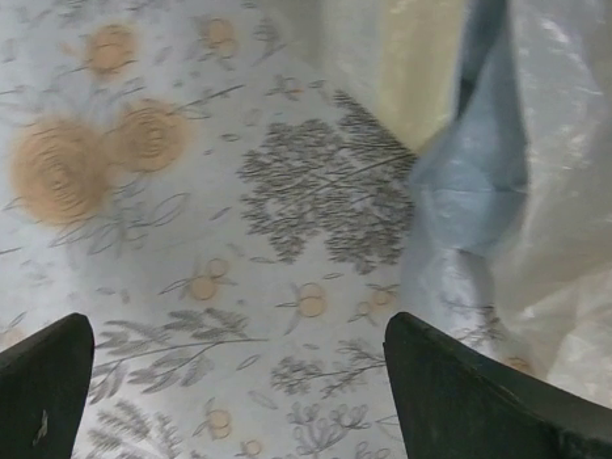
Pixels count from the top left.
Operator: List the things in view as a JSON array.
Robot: ["patterned surface", "crumpled plastic", "gripper fingers"]
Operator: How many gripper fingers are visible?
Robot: Two gripper fingers are visible.
Operator: Please estimate how far the blue bag located at [464, 185] lies from the spot at [11, 377]. Answer in inches. Return JSON.
Robot: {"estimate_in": 6.3}
Operator: i need the depth for the spot at [11, 377]
Answer in inches. Return JSON.
Robot: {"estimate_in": 3.6}
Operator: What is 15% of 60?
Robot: It is 9.
Operator: Camera distance of the blue bag located at [464, 185] in inches? Return JSON.
Robot: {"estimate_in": 8.1}
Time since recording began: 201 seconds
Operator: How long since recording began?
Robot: 201 seconds
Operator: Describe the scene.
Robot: A pale surface printed with grey leaves and orange-tan round shapes fills most of the view. Crumpled, translucent plastic in whitish, yellowish and bluish tones lies along the top and right. Dark gripper fingers reach in from the bottom corners.
